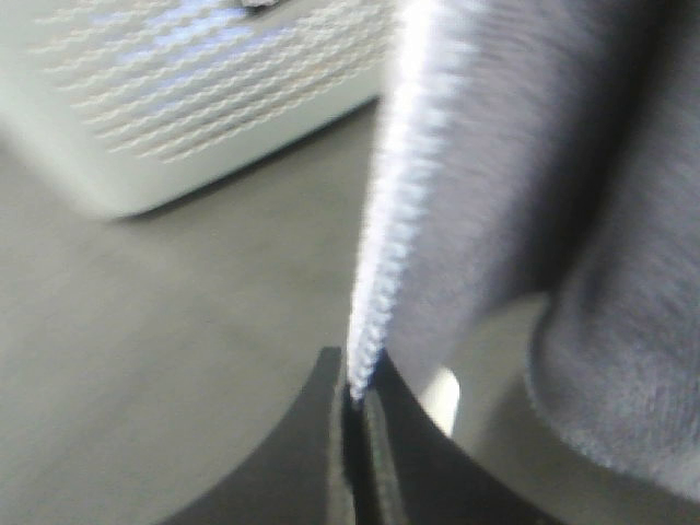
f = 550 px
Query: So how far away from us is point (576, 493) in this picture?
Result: ~190 mm
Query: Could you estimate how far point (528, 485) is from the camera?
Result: ~196 mm
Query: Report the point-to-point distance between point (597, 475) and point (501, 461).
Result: ~32 mm
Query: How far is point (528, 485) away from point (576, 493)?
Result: ~16 mm
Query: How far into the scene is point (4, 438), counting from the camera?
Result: ~252 mm
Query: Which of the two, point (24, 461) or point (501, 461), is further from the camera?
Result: point (24, 461)
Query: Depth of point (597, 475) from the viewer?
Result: ~192 mm
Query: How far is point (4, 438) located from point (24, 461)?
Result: ~20 mm
